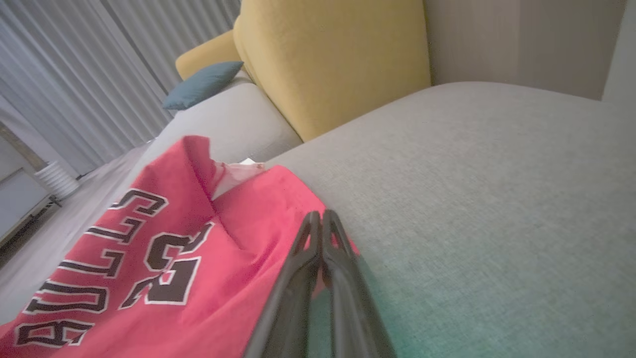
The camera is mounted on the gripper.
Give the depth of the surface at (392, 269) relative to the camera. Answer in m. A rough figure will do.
0.17 m
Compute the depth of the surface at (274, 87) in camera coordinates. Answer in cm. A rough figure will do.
66 cm
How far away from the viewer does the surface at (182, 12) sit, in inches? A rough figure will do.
110 in
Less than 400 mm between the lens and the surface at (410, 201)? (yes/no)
Yes
